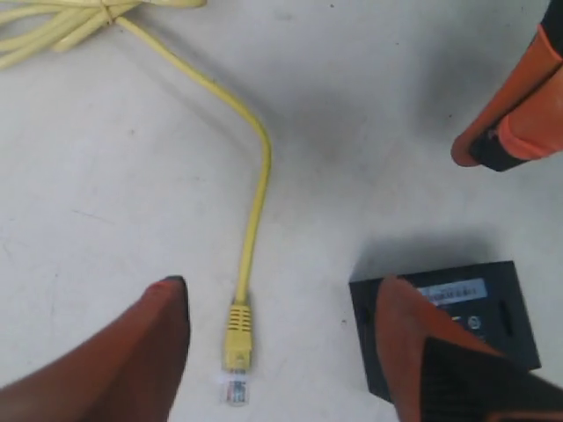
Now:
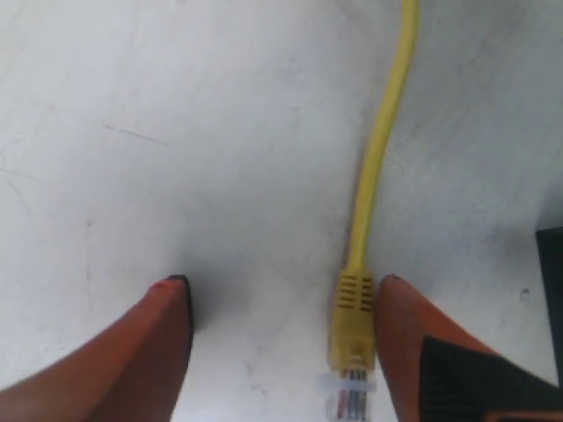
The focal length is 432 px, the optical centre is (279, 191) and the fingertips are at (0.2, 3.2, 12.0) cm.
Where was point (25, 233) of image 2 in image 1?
[11, 281]
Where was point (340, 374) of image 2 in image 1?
[229, 371]
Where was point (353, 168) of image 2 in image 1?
[237, 241]
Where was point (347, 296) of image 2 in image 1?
[233, 322]
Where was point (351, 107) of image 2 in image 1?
[235, 203]
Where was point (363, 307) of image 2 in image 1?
[244, 328]
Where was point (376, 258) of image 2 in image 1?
[251, 299]
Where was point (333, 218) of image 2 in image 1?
[223, 274]
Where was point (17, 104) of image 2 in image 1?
[13, 195]
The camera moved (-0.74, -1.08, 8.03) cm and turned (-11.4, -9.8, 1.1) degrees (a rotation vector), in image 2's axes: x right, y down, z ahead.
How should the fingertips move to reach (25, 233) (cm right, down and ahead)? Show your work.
In image 1: (11, 281)
Lens distortion: small
Without the rotation = (11, 281) rotated by (11.4, 9.8, -1.1) degrees = (109, 194)
Parallax in x = 109 − 25 = 84 px
Pixels from centre = 109 − 279 = -170 px
Depth = (focal length × move right − pixels from centre × move ahead) / parallax = (432 × (-0.74) − (-170) × 8.03) / 84 = (-319.68 − (-1365.1)) / 84 = 1045.42 / 84 = 12.4 cm
Right of the camera = (x − centre x) × depth / focal length = (25 − 279) × 12.4 / 432 = -7.3 cm
Down from the camera = (y − centre y) × depth / focal length = (233 − 191) × 12.4 / 432 = 1.2 cm
Offset = (right, down, depth) − fingertips = (-7.3, 1.2, 12.4) − (0.2, 3.2, 12.0) = (-7.5, -2.0, 0.4) cm
Between the fingers? no
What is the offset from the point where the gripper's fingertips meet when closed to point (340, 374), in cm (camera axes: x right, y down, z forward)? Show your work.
In image 1: (229, 371)
Lens distortion: small
Without the rotation = (229, 371) rotated by (11.4, 9.8, -1.1) degrees = (307, 276)
Parallax in y = 276 − 374 = -98 px
Pixels from centre = 276 − 191 = 85 px
Depth = (focal length × move down − pixels from centre × move ahead) / parallax = (432 × (-1.08) − 85 × 8.03) / (-98) = (-466.56 − 682.55) / (-98) = -1149.11 / (-98) = 11.7 cm
Right of the camera = (x − centre x) × depth / focal length = (340 − 279) × 11.7 / 432 = 1.7 cm
Down from the camera = (y − centre y) × depth / focal length = (374 − 191) × 11.7 / 432 = 5.0 cm
Offset = (right, down, depth) − fingertips = (1.7, 5.0, 11.7) − (0.2, 3.2, 12.0) = (1.5, 1.8, -0.3) cm
Between the fingers? maybe
